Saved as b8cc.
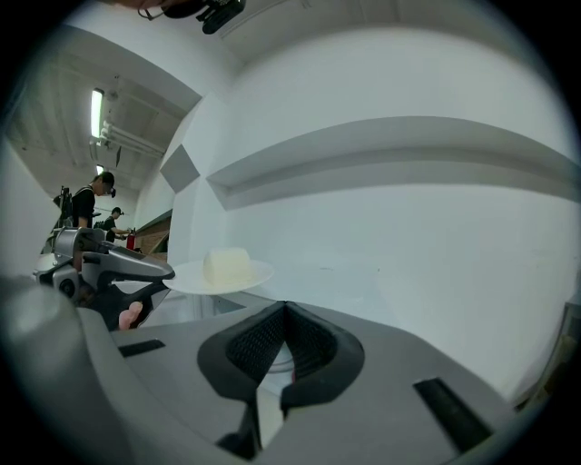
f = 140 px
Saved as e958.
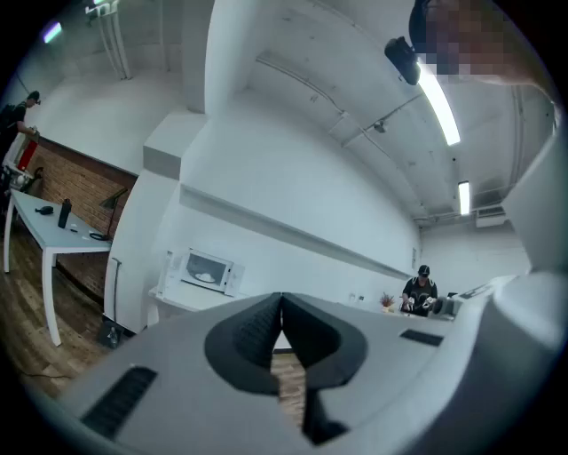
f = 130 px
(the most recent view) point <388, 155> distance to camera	172 cm.
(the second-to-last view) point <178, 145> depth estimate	54 cm.
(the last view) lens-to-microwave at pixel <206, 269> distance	92 cm.
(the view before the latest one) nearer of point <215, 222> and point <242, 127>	Point <242, 127>.
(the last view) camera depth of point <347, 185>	177 cm.
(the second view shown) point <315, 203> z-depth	147 cm.
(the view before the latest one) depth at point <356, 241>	43 cm.
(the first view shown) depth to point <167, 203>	106 cm.
